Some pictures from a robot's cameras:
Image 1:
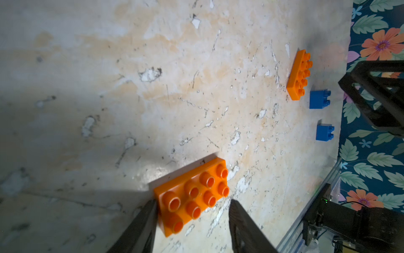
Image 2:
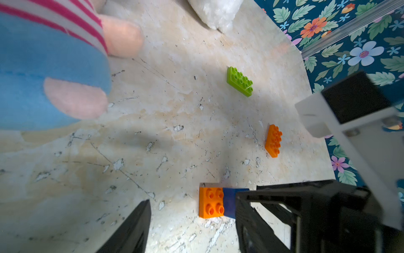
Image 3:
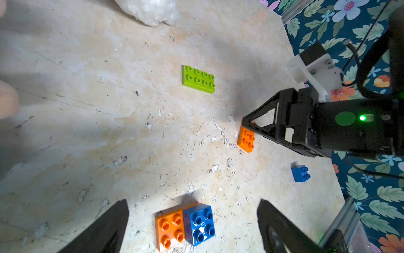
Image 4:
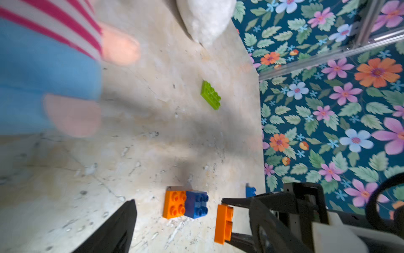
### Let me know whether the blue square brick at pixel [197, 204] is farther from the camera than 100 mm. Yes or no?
Yes

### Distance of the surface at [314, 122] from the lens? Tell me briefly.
Around 665 mm.

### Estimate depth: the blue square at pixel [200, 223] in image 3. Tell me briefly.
Approximately 163 mm.

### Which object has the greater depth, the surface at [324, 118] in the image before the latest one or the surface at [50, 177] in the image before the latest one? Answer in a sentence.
It would be the surface at [324, 118] in the image before the latest one.

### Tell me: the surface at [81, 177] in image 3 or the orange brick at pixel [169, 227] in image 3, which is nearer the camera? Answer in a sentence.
It looks like the surface at [81, 177] in image 3 is nearer.

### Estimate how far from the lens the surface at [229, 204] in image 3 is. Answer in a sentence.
I'd estimate 227 mm.

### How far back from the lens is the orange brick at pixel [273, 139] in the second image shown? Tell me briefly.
Estimated at 295 mm.

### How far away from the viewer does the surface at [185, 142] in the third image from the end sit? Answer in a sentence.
It's about 183 mm away.

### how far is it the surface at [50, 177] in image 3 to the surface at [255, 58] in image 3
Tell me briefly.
Just about 468 mm.

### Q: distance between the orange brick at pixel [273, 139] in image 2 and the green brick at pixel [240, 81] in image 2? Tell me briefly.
Roughly 134 mm in a straight line.

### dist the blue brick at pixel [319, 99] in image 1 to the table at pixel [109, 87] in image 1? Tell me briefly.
About 335 mm.

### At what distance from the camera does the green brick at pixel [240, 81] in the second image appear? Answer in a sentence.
The green brick at pixel [240, 81] in the second image sits about 268 mm away.

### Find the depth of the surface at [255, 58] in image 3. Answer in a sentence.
It's 399 mm away.

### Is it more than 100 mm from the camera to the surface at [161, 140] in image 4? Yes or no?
Yes

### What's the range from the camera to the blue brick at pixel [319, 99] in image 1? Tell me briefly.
Somewhere near 261 mm.

